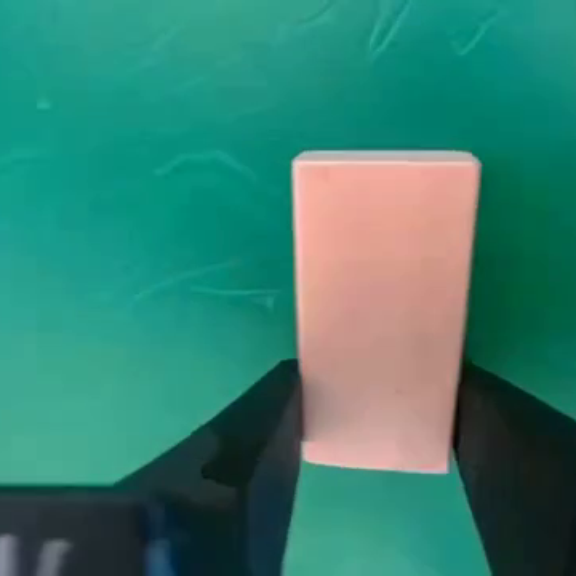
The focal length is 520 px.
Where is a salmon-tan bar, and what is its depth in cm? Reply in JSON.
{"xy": [384, 202], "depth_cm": 8.3}
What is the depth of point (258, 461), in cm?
6.4
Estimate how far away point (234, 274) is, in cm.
10.7
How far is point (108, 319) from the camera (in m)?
0.11
